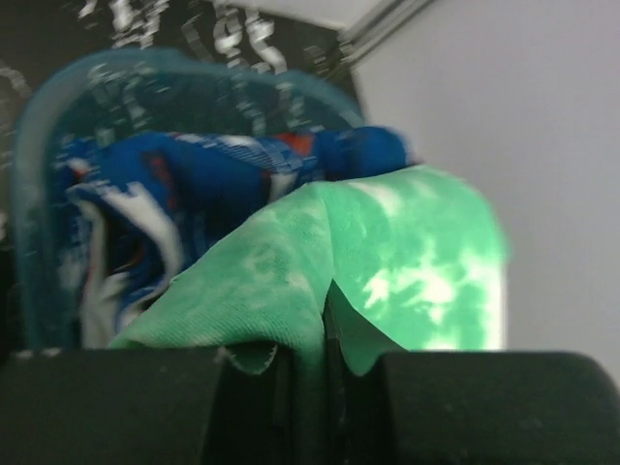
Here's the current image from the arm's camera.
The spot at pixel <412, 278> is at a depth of 179 mm.
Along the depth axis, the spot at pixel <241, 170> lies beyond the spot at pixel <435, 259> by 54 mm.
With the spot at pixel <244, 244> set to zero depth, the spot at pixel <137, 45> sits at 187 mm.
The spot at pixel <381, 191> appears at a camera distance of 181 mm.
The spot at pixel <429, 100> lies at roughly 407 mm from the camera.
